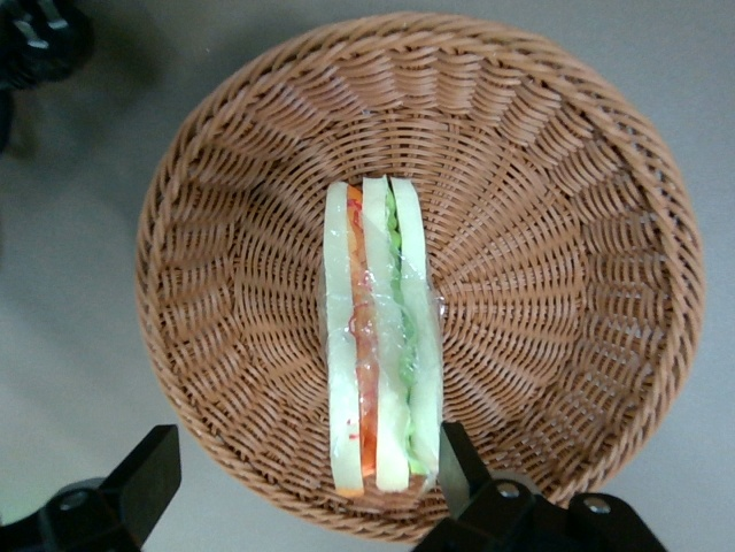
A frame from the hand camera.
- How far is the basket seen at (230, 171) away from the surface at (24, 38)? Roughly is fine. Spell it out.
- Twelve centimetres.
- How far is the surface at (28, 222) away from the surface at (511, 17)? Roughly is fine. Spell it out.
- Thirty-three centimetres.
- How far is the surface at (696, 105) away from the surface at (474, 432)? Roughly is fine. Spell it out.
- Twenty-three centimetres.
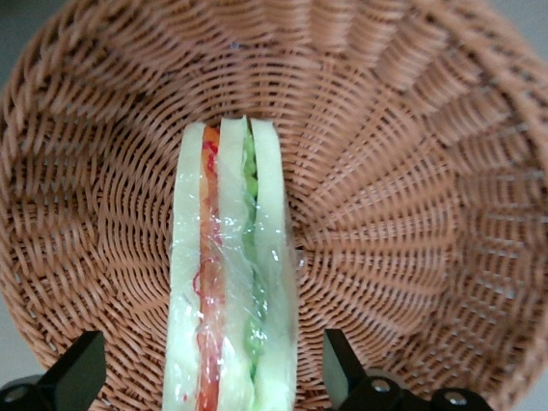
- How far is the sandwich seen at (231, 295) away from the surface at (277, 243)? Roughly is fine. Spell it out.
- Three centimetres.
- How far is the surface at (294, 143) away from the surface at (49, 307)? Roughly is fine. Spell it out.
- Seventeen centimetres.
- How far is the surface at (200, 320) away from the surface at (251, 214)? Roughly is fine. Spell it out.
- Five centimetres.
